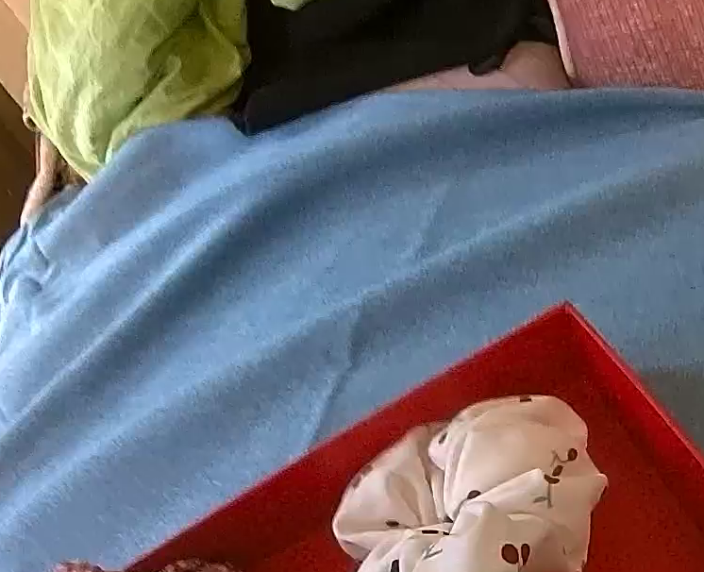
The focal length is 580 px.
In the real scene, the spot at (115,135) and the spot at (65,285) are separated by 12.6 centimeters, point to point.
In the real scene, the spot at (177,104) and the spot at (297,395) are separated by 29.5 centimeters, point to point.
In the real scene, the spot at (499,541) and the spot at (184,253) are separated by 25.9 centimeters, point to point.
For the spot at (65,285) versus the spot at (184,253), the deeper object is the spot at (65,285).
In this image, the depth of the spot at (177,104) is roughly 42.8 centimeters.
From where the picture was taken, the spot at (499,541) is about 9.5 centimeters away.
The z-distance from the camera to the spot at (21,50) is 85.0 centimeters.
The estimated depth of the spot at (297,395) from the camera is 23.3 centimeters.
